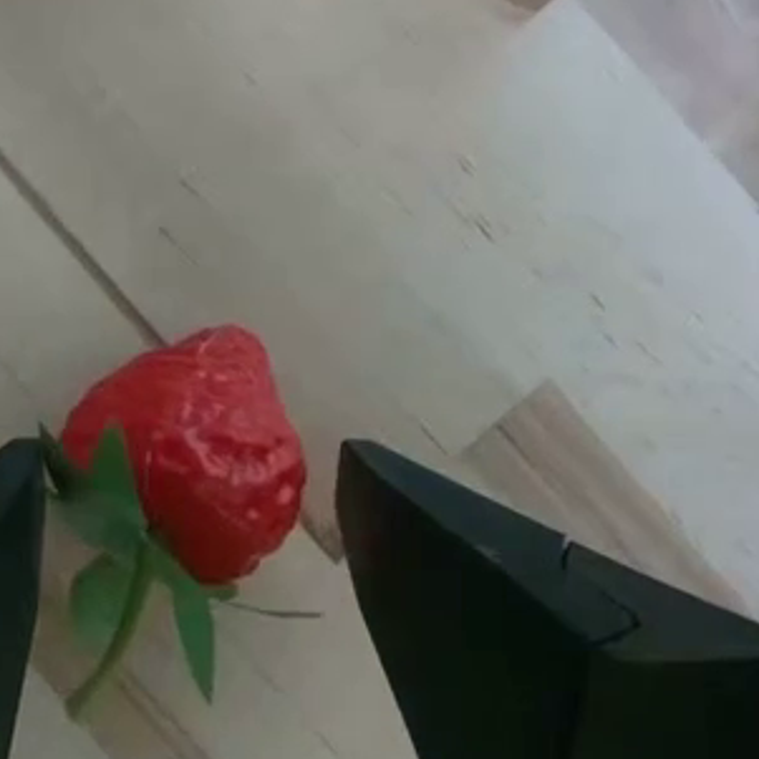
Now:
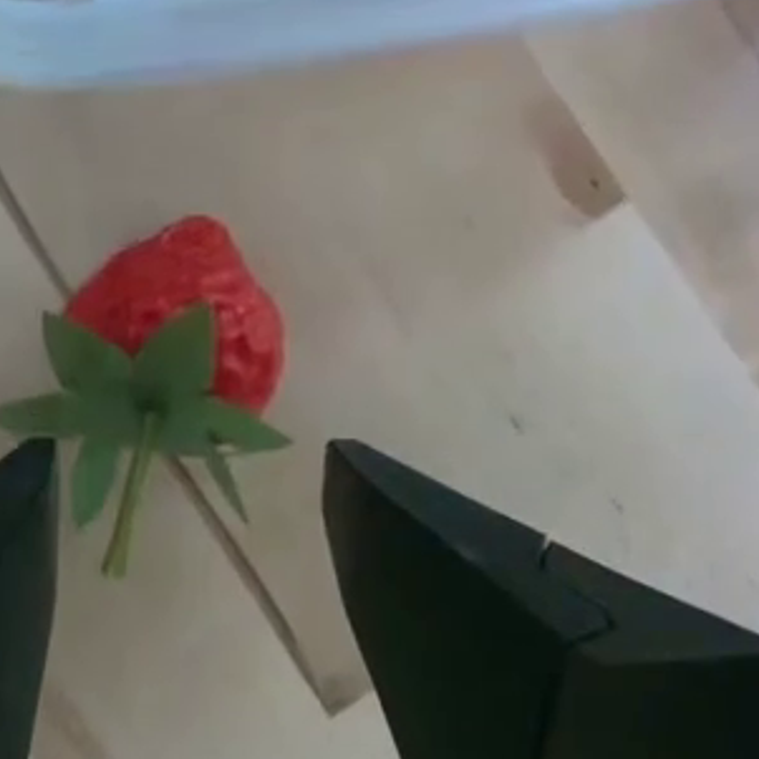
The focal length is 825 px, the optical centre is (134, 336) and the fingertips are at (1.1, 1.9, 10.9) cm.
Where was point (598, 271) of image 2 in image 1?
[543, 66]
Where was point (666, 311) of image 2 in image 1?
[619, 98]
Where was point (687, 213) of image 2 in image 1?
out of view
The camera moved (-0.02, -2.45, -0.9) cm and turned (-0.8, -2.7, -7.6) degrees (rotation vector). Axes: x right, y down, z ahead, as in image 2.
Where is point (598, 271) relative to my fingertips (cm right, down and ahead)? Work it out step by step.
Match in image 1: (543, 66)
Lens distortion: small
Corrected for the turn = (543, 66) rotated by (0.8, 2.7, 7.6) degrees = (629, 107)
Disparity in y = 107 − 271 = -164 px
Pixels from centre = 107 − 336 = -229 px
Depth = (focal length × move down − pixels from centre × move ahead) / disparity = (825 × (-2.45) − (-229) × (-0.9)) / (-164) = (-2021.25 − 206.1) / (-164) = -2227.35 / (-164) = 13.6 cm
Right of the camera = (x − centre x) × depth / focal length = (598 − 134) × 13.6 / 825 = 7.6 cm
Down from the camera = (y − centre y) × depth / focal length = (271 − 336) × 13.6 / 825 = -1.1 cm
From the fingertips = (right, down, depth) − fingertips = (7.6, -1.1, 13.6) − (1.1, 1.9, 10.9) = (6.5, -3.0, 2.7) cm
Between the fingers? no
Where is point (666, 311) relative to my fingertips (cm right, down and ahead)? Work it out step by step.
Match in image 1: (619, 98)
Lens distortion: small
Corrected for the turn = (619, 98) rotated by (0.8, 2.7, 7.6) degrees = (704, 149)
Disparity in y = 149 − 311 = -162 px
Pixels from centre = 149 − 336 = -187 px
Depth = (focal length × move down − pixels from centre × move ahead) / disparity = (825 × (-2.45) − (-187) × (-0.9)) / (-162) = (-2021.25 − 168.3) / (-162) = -2189.55 / (-162) = 13.5 cm
Right of the camera = (x − centre x) × depth / focal length = (666 − 134) × 13.5 / 825 = 8.7 cm
Down from the camera = (y − centre y) × depth / focal length = (311 − 336) × 13.5 / 825 = -0.4 cm
From the fingertips = (right, down, depth) − fingertips = (8.7, -0.4, 13.5) − (1.1, 1.9, 10.9) = (7.6, -2.3, 2.6) cm
Between the fingers? no
